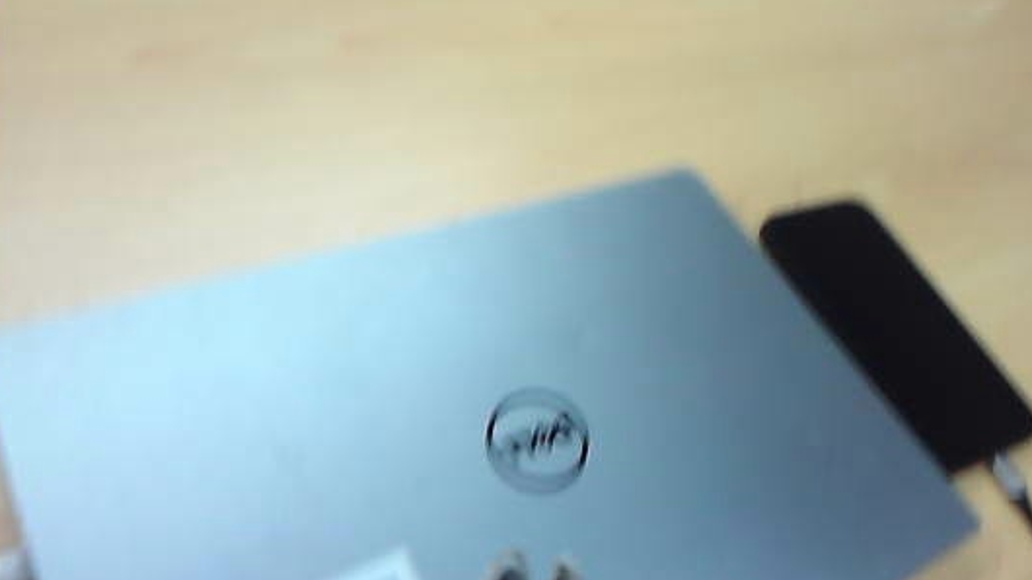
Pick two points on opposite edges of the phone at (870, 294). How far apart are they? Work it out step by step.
True size ≈ 15.7 cm
Edges: (801, 210), (998, 452)
Apparent size = √((998 − 801)² + (452 − 210)²) = 312 px
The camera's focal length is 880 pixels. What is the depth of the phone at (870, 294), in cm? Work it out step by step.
Distance = focal length × true size / apparent size = 880 × 15.7 / 312 = 44.3 cm
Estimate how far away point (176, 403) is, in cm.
30.5
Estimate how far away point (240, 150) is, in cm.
41.7
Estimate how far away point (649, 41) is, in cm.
58.1
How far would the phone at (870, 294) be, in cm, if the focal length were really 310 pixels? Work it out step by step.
Distance = focal length × true size / apparent size = 310 × 15.7 / 312 = 15.6 cm
